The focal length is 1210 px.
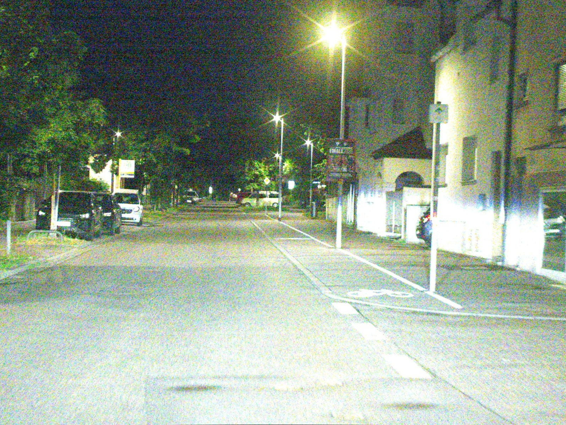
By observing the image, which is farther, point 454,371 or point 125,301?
point 125,301

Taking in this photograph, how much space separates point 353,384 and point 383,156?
39.6 m

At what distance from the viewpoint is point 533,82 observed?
2526cm

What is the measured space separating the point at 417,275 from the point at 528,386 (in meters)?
12.6

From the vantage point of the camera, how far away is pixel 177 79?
69.0 metres

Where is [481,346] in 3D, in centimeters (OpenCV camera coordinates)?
(203, 137, 1246)

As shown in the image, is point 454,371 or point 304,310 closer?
point 454,371

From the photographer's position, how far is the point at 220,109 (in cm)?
6879

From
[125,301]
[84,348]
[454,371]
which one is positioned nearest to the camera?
[454,371]

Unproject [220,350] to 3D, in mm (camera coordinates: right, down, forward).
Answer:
(-612, 1346, 11943)

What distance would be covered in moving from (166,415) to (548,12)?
689 inches

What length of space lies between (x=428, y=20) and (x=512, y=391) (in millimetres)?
38761

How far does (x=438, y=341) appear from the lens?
12917 mm

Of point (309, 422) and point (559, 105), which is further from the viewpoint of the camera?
point (559, 105)

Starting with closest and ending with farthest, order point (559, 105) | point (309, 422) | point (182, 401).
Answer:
point (309, 422) → point (182, 401) → point (559, 105)

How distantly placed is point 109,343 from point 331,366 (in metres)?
2.65

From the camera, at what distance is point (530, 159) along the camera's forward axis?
2537 centimetres

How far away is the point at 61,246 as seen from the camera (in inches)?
1239

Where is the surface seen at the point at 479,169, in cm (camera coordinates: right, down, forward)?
(488, -107, 3025)

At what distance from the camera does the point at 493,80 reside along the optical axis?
2809 centimetres

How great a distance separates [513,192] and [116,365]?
16156 millimetres

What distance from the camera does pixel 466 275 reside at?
2248cm

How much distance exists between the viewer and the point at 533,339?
13.0 metres
